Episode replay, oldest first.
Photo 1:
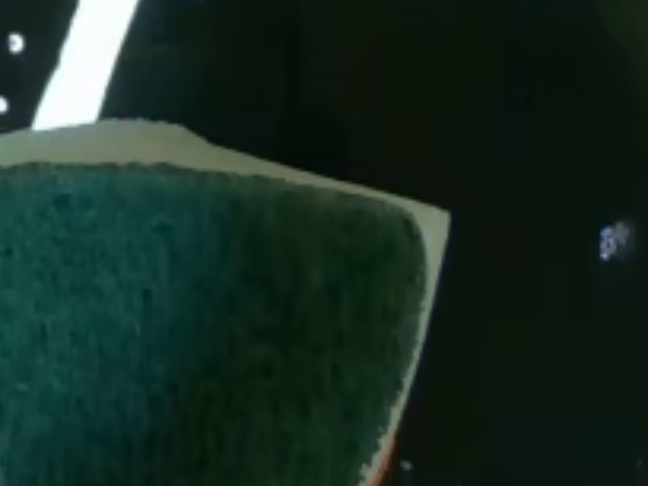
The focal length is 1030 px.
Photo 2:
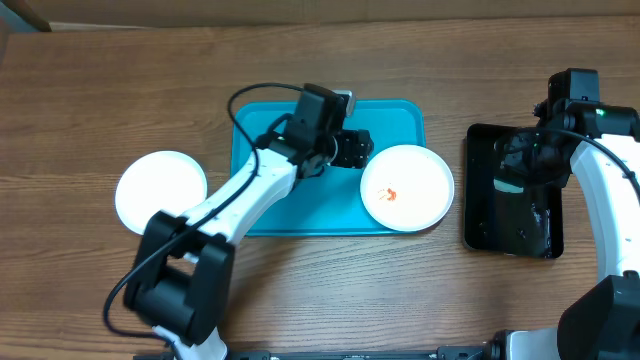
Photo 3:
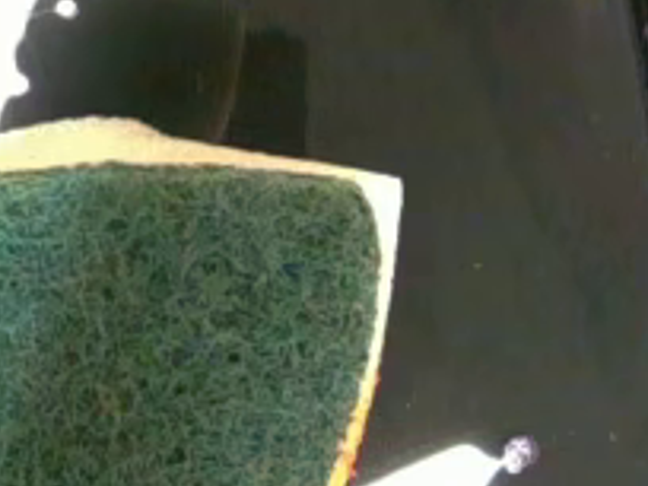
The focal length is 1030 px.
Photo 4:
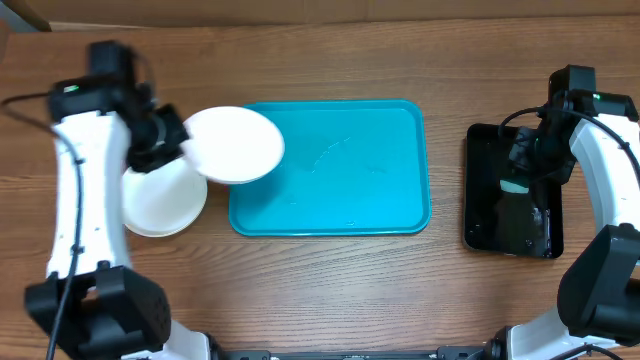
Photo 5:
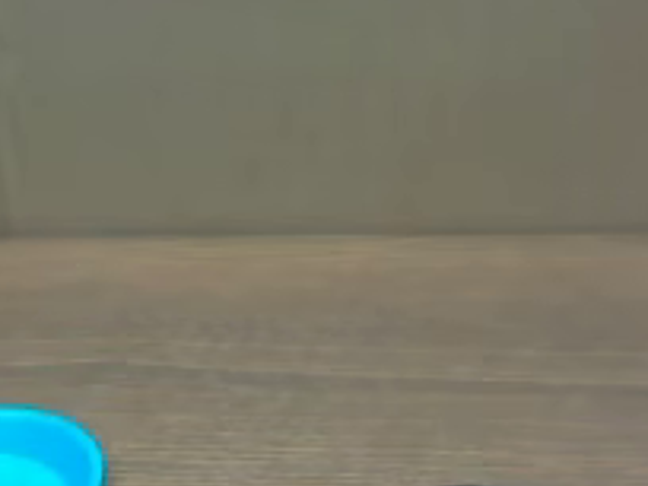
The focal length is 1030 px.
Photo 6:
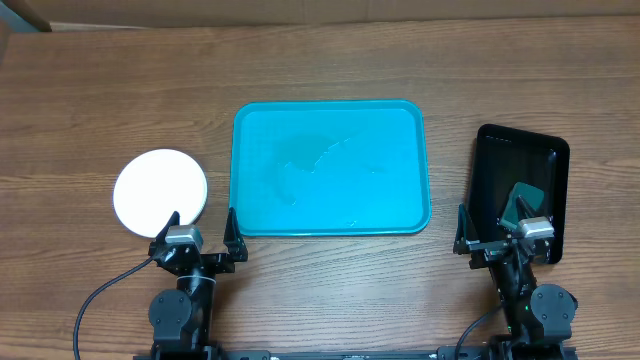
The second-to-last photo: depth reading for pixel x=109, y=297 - 56.0 centimeters
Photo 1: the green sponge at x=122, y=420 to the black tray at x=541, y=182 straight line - 16.7 centimeters
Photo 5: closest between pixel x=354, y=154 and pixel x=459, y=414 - pixel x=459, y=414
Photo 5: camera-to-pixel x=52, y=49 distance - 58.0 centimeters
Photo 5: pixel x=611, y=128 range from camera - 61.4 centimeters
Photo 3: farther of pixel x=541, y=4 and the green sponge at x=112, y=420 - pixel x=541, y=4
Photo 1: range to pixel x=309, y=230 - 7.2 centimeters
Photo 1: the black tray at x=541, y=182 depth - 22.5 centimeters
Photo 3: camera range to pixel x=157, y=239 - 7.1 centimeters
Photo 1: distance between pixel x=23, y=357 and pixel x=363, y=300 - 2.4 centimeters
